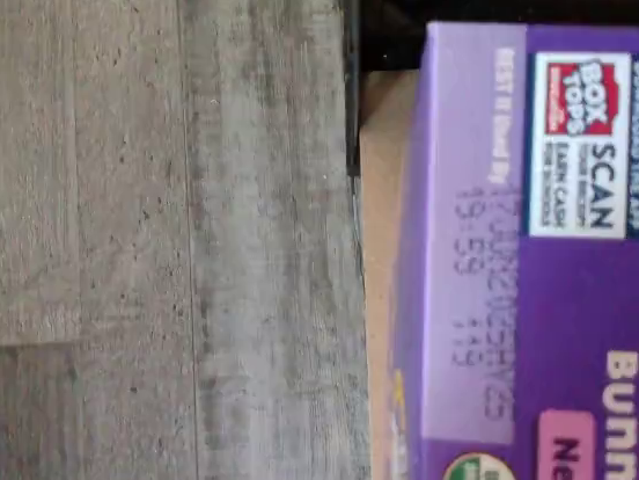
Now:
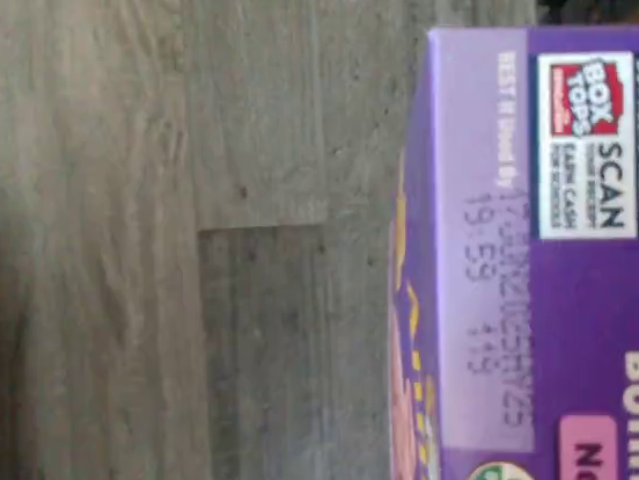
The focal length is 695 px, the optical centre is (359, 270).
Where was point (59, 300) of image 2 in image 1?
out of view
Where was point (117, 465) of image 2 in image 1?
out of view
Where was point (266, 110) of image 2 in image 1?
[8, 198]
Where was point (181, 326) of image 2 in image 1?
out of view
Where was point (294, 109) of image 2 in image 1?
[43, 197]
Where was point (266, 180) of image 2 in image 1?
[4, 285]
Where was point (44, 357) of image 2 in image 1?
out of view
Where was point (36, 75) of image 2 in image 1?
out of view
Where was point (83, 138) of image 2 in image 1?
out of view
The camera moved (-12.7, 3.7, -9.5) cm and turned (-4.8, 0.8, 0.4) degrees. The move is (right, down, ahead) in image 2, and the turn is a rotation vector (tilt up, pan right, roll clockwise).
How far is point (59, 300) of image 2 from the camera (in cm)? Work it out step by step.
In image 1: out of view, so can't triangulate
Estimated depth: about 45.2 cm
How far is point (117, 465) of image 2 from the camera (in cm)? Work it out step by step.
In image 1: out of view, so can't triangulate
Estimated depth: about 45.6 cm
